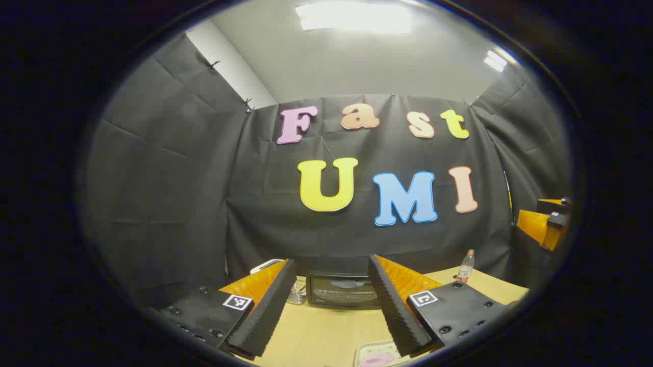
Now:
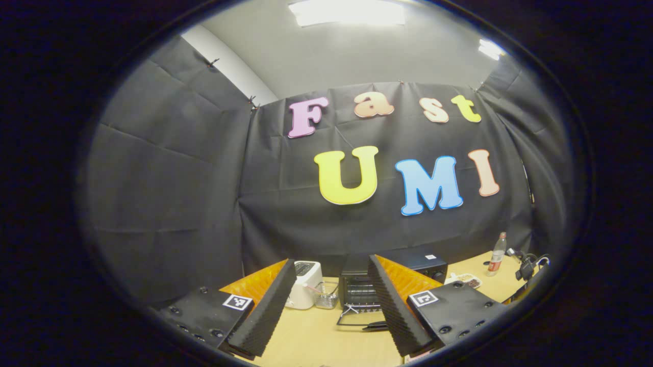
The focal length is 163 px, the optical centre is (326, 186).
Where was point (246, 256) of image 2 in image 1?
[229, 252]
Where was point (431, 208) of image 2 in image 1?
[404, 220]
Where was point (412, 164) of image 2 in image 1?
[390, 177]
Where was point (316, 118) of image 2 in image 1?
[304, 126]
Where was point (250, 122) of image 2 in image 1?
[243, 125]
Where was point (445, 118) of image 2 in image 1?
[430, 133]
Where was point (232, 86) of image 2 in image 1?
[230, 88]
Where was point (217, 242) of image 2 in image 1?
[204, 237]
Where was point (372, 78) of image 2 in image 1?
[366, 88]
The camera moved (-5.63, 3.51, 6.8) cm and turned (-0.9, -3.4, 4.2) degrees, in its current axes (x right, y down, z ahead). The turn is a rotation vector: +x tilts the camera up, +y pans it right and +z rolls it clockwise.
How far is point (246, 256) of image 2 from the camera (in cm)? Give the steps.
Match in image 1: (229, 252)
Lens distortion: too large to triangulate
Depth ≈ 86.4 cm
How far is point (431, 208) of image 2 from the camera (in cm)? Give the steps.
Match in image 1: (404, 220)
Lens distortion: too large to triangulate
Depth ≈ 70.3 cm
